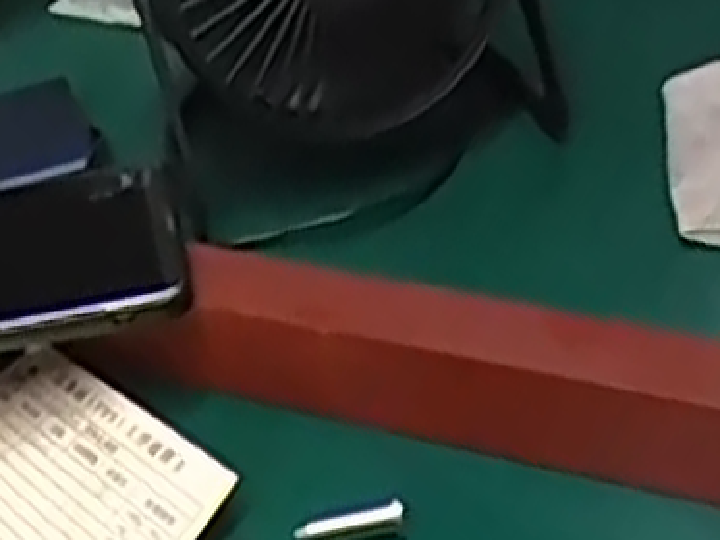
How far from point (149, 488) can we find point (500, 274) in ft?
0.691

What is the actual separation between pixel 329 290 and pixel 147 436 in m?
0.069

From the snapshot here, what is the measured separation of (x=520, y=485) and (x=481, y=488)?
0.012 m

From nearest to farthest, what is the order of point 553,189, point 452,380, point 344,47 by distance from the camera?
point 452,380, point 344,47, point 553,189

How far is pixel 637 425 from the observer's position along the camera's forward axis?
0.385 meters

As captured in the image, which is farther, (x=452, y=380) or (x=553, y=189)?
(x=553, y=189)

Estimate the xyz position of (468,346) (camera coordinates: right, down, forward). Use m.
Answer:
(0.030, 0.021, 0.396)

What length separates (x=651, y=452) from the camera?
390 millimetres

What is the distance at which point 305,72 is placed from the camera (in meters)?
0.499

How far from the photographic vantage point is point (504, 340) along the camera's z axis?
393 millimetres

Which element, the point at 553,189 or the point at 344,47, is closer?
the point at 344,47

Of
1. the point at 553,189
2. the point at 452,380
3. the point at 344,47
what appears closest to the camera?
the point at 452,380

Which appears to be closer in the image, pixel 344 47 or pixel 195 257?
pixel 195 257

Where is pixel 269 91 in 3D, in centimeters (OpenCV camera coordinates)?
(-3.2, -6.3, 50.2)

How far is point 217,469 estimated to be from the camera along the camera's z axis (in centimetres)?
40.1

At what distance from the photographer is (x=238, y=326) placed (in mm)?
424

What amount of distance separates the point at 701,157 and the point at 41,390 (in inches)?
9.31

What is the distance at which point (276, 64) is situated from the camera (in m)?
0.498

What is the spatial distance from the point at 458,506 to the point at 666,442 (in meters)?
0.059

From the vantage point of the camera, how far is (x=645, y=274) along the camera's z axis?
1.662 ft

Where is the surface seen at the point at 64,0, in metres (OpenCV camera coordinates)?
(-0.136, -0.124, 0.653)

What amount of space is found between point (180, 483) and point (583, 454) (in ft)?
0.370

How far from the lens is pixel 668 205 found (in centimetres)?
49.6
